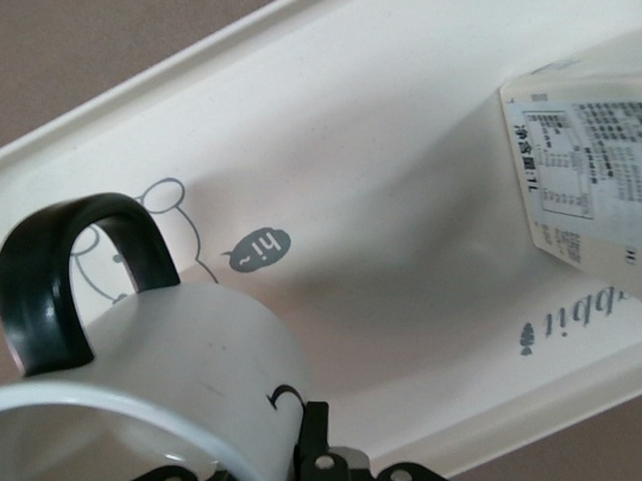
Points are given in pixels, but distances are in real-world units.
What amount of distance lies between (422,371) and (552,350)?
0.064m

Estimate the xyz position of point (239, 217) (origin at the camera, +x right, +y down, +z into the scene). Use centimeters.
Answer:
(-3.4, -0.9, 19.3)

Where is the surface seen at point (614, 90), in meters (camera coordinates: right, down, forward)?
(0.080, -0.041, 0.124)

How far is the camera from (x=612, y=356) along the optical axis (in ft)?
0.718

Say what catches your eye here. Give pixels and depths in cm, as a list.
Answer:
- cup [184, 356]: 11.1 cm
- milk [624, 166]: 13.4 cm
- tray [362, 141]: 18.7 cm

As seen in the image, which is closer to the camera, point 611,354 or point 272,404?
point 272,404

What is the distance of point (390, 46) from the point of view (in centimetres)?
17.7

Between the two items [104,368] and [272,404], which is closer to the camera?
[104,368]

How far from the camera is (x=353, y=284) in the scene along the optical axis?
20.3cm

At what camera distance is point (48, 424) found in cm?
13.8

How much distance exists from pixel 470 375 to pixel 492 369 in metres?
0.011

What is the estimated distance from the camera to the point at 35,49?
175mm

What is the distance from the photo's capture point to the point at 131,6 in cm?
17.2

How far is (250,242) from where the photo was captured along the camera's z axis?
0.643 feet

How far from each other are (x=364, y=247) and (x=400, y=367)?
6.3cm

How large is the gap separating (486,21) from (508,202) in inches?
2.85

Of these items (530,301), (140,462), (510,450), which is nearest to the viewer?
(140,462)

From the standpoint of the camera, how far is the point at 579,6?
0.577 ft
